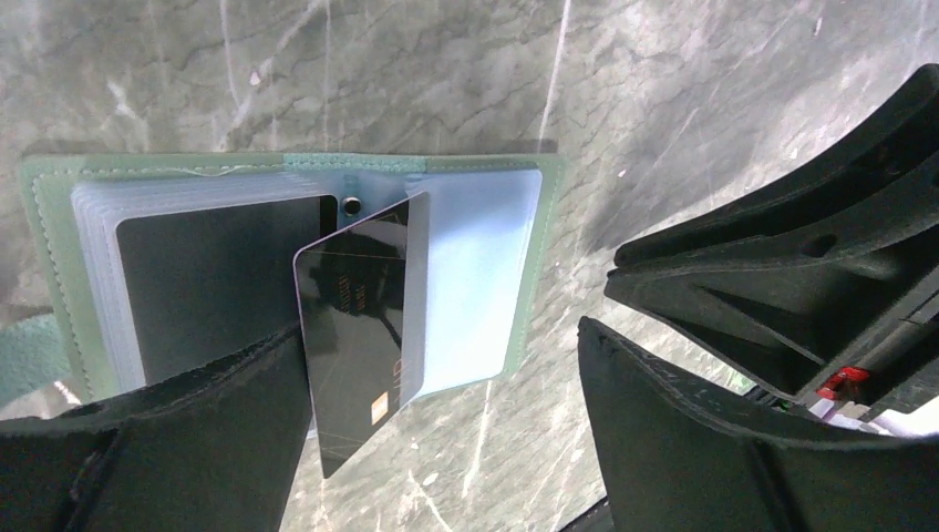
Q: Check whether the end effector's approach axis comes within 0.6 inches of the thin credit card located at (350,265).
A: no
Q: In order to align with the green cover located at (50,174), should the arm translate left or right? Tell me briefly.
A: From what I can see, left.
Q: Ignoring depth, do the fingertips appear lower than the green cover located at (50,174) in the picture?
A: Yes.
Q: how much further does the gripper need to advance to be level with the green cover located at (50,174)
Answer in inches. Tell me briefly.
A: 0.3 inches or so.
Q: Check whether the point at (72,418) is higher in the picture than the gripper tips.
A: No.
